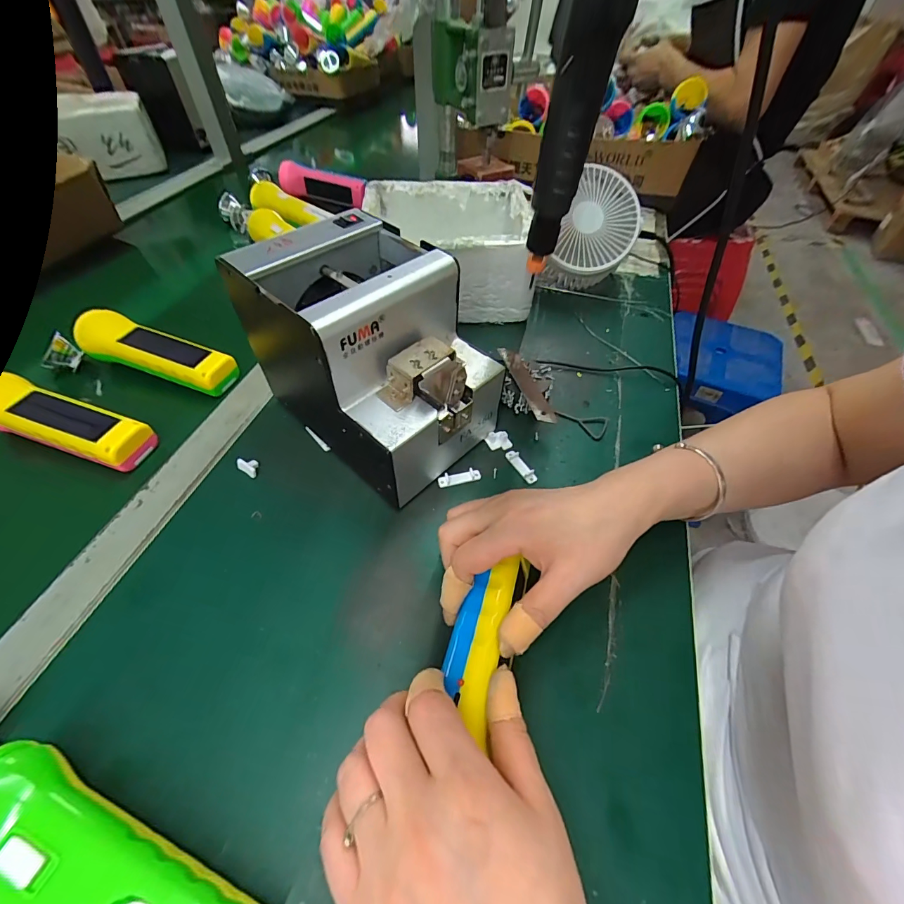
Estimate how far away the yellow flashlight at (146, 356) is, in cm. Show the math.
Endpoints: (73, 324), (237, 378)
Actual size ~ 17.4 cm
Apparent size = sqrt((237 - 73)**2 + (378 - 324)**2) = 173 px
Focal length ~ 400 px
Depth = focal length * actual size / apparent size = 400 * 17.4 / 173 = 40.2 cm
